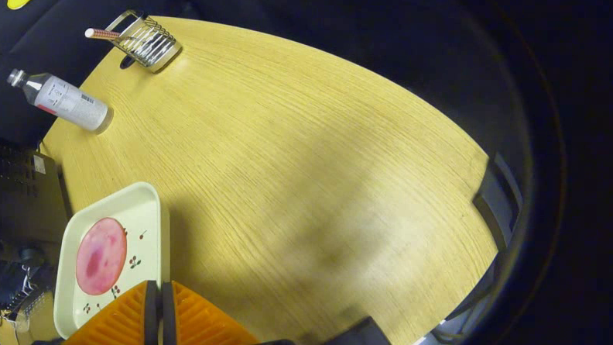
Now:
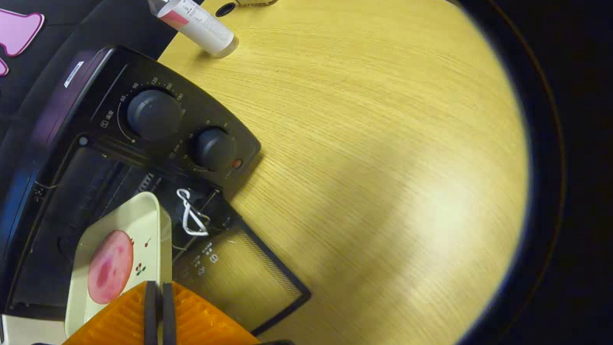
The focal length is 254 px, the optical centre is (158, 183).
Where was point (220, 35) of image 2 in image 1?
[90, 118]
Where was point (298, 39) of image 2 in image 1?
[144, 132]
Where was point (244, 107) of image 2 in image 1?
[87, 190]
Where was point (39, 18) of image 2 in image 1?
out of view
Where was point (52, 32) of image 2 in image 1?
out of view
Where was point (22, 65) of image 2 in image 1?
out of view
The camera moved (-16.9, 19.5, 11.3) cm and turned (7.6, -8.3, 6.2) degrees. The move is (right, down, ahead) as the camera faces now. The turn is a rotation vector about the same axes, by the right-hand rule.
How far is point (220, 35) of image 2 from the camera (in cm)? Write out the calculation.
In image 1: (90, 118)
Lens distortion: too large to triangulate
Estimated depth ≈ 32.7 cm
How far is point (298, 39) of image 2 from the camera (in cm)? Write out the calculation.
In image 1: (144, 132)
Lens distortion: too large to triangulate
Estimated depth ≈ 25.9 cm
